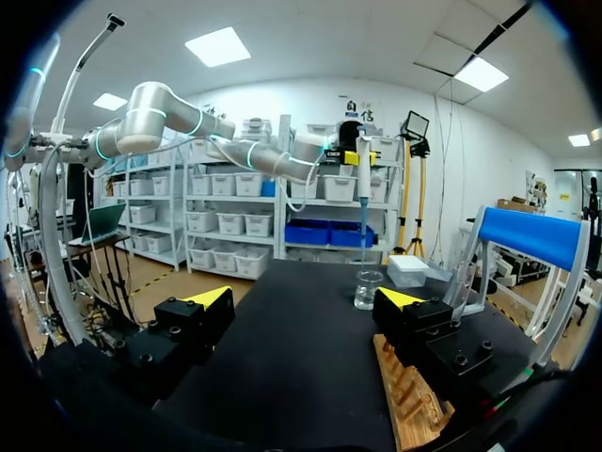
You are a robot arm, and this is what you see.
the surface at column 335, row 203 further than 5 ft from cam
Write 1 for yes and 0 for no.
1
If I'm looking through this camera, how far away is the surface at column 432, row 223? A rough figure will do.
From the look of it, the surface at column 432, row 223 is 7 ft from the camera.
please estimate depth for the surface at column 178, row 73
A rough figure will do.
The camera depth at the surface at column 178, row 73 is 6 ft.
